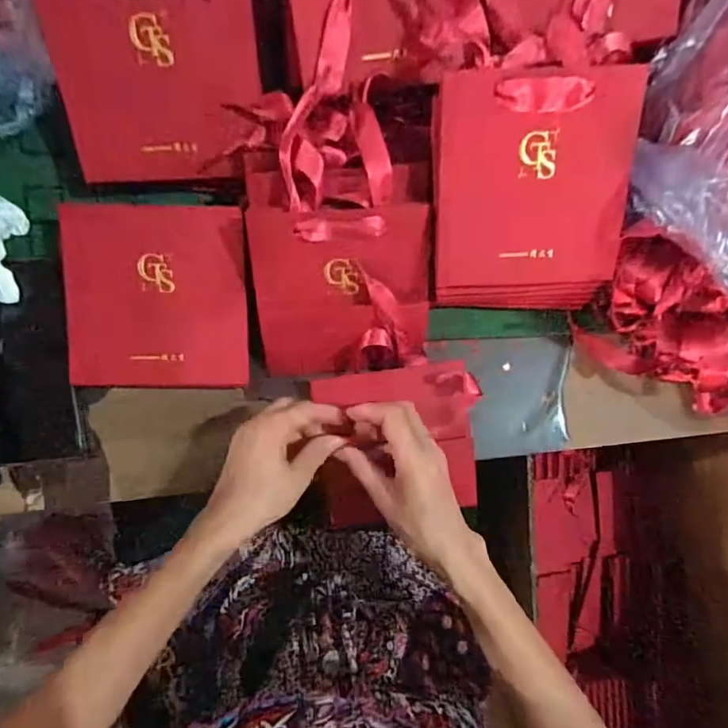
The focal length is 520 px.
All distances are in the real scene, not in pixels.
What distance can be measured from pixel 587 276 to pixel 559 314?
0.245ft

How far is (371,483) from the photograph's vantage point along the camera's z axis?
415 mm

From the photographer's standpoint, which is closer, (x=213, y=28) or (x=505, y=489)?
(x=213, y=28)

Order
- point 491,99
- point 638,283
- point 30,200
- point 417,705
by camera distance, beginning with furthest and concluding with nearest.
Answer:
1. point 30,200
2. point 638,283
3. point 491,99
4. point 417,705

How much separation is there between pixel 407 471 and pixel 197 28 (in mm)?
350

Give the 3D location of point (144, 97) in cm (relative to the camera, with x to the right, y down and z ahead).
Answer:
(-16.3, -19.2, 42.8)

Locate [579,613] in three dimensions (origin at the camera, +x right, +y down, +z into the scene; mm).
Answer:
(339, 395, 762)

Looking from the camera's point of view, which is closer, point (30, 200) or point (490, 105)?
point (490, 105)

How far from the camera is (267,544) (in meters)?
0.552

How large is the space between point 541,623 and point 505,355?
50.9cm

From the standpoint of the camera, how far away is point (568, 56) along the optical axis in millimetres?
400

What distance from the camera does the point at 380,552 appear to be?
0.540m

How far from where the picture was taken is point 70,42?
0.408 m

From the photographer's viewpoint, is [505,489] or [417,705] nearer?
[417,705]

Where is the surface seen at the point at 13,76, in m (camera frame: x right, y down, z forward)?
(-0.266, -0.210, 0.438)

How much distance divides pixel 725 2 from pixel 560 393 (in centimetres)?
30.8

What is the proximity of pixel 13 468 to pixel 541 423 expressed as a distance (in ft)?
1.567

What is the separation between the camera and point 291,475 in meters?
0.388

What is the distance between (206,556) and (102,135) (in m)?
0.328

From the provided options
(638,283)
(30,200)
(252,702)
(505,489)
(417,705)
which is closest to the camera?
(252,702)

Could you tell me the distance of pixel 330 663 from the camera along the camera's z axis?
41.2cm

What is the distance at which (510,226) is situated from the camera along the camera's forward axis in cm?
42.0

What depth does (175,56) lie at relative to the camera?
0.420 meters
